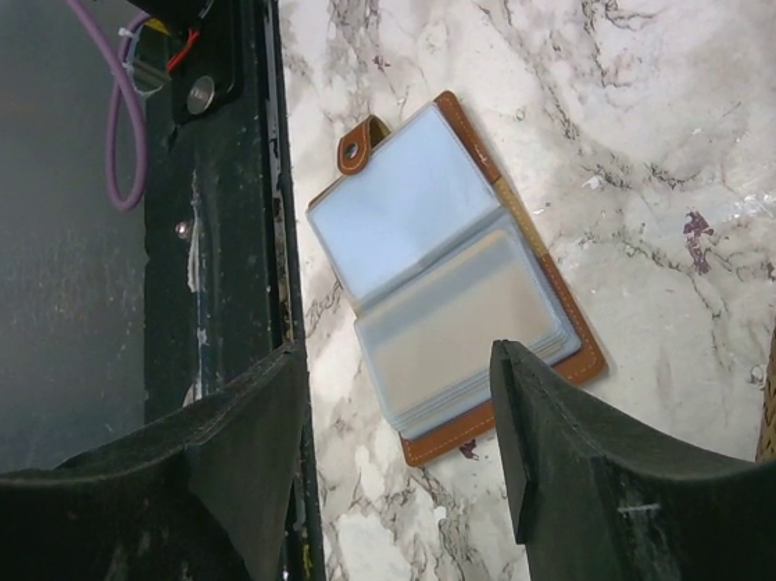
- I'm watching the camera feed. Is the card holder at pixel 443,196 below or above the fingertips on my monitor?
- In the camera image, the card holder at pixel 443,196 is above the fingertips.
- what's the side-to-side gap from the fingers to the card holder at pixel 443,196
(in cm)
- Looks like 1.7 centimetres right.
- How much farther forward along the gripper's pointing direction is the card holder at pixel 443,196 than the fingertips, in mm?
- Looks like 118 millimetres.
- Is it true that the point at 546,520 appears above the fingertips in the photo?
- No.
